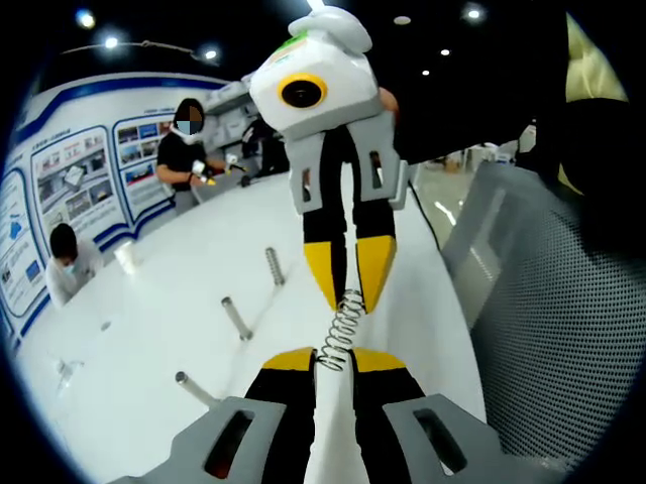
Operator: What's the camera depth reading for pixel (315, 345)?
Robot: 20.6 cm
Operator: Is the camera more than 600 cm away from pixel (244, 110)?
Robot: no
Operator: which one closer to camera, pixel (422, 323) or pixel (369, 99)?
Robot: pixel (369, 99)
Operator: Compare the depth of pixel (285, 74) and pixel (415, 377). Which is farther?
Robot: pixel (415, 377)
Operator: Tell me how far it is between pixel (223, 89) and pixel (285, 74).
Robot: 301.0 cm
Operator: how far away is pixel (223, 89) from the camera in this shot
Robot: 194.6 cm
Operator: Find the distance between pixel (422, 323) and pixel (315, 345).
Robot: 11.7 cm
